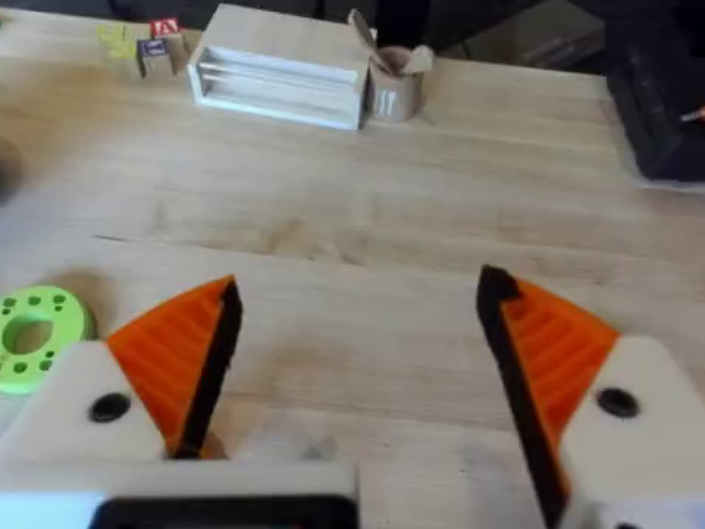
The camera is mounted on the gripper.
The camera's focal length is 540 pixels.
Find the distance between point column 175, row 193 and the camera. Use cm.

Approx. 54.2 cm

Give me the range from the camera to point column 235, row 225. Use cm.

Approx. 52.5 cm

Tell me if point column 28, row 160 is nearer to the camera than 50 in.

Yes

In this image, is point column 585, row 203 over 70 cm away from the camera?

No

